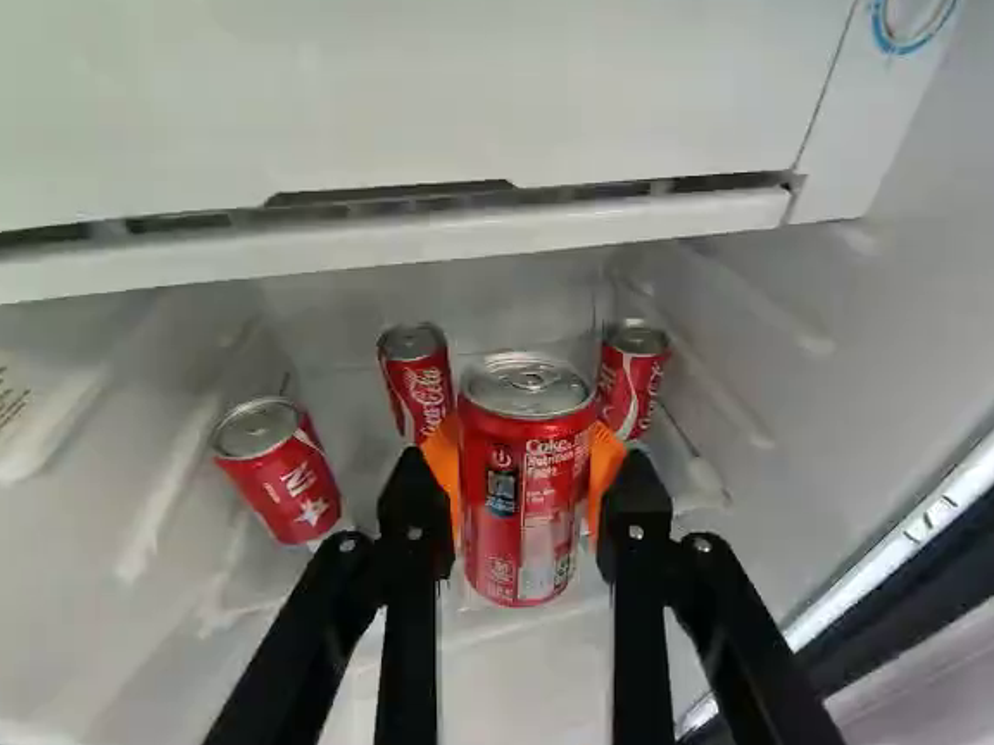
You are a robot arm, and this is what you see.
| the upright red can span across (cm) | 5.0 |
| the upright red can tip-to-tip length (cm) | 10.9 |
